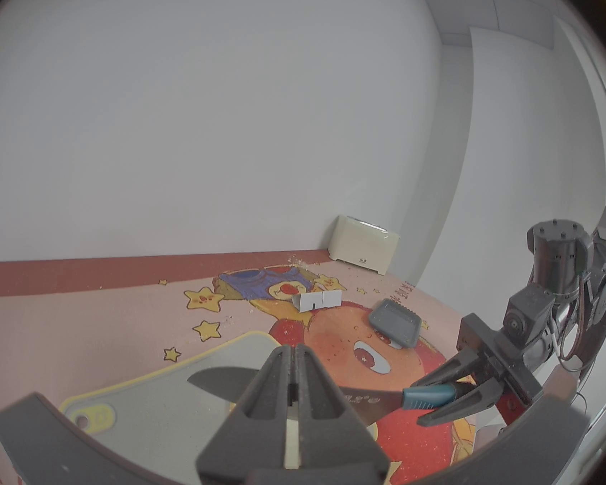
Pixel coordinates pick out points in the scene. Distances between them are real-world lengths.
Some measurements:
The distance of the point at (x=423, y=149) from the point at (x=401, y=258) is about 75.7 centimetres.
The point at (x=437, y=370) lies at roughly 12.3 centimetres from the camera.
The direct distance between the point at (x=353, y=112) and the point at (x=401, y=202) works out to 69.1 centimetres.
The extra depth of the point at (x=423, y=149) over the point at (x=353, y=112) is 51.5 centimetres.
